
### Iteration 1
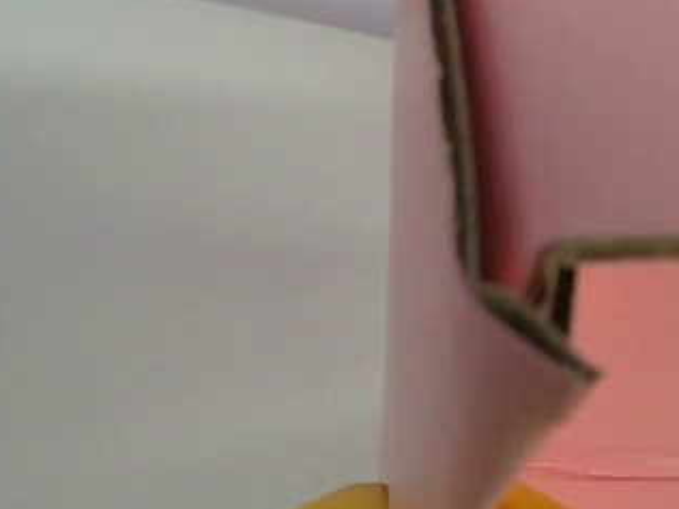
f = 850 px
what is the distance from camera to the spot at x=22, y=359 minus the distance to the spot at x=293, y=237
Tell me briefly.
Just about -5.0 inches.

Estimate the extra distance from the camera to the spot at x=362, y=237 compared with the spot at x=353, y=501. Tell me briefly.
Depth difference is 15.5 inches.

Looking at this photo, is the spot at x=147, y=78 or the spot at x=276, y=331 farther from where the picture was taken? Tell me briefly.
The spot at x=147, y=78 is farther.

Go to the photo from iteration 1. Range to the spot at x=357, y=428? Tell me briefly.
The spot at x=357, y=428 sits about 15.3 inches away.


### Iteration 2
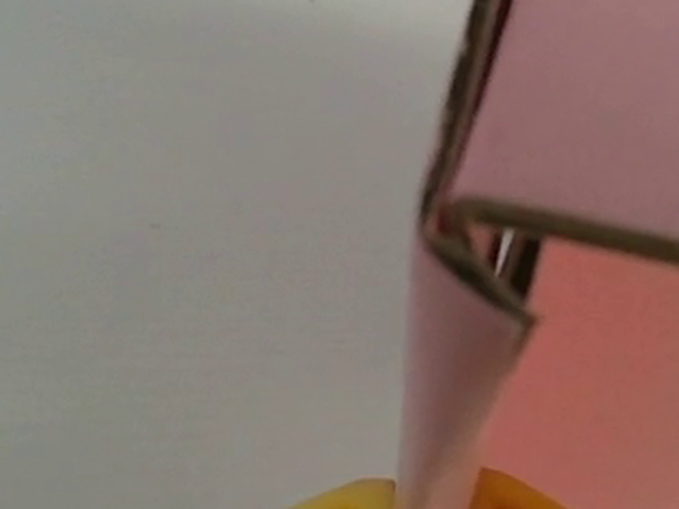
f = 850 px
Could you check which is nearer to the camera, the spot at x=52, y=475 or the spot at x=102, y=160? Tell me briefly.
The spot at x=52, y=475 is nearer.

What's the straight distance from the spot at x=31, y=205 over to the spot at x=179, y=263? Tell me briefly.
roughly 1.8 inches

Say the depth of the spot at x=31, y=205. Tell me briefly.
Depth: 10.1 inches.


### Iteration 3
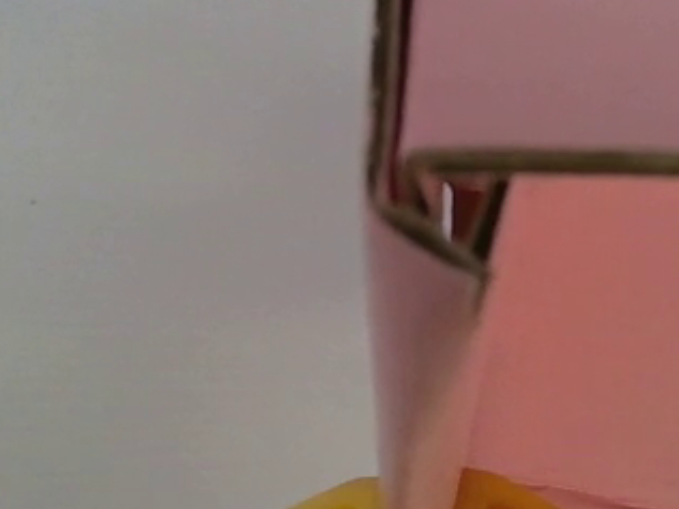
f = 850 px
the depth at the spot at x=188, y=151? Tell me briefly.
Its depth is about 12.4 inches.

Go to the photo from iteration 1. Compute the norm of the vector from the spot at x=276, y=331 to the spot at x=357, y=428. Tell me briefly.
I get 2.3 inches.

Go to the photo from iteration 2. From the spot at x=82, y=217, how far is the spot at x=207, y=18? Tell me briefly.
Around 3.9 inches, point to point.

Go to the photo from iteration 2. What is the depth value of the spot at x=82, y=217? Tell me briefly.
10.2 inches, roughly.

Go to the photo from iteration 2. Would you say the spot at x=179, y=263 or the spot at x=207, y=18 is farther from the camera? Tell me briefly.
It's the spot at x=207, y=18.

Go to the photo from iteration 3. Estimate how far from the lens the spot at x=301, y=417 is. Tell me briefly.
Its depth is about 11.4 inches.

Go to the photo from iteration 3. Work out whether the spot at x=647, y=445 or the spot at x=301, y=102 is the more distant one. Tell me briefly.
My answer is the spot at x=301, y=102.

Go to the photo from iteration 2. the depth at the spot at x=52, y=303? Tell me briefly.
Its depth is about 9.7 inches.

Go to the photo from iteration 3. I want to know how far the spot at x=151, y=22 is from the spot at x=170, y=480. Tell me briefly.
About 6.9 inches.

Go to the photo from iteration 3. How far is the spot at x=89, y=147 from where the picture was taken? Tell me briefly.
I'd say 11.8 inches.

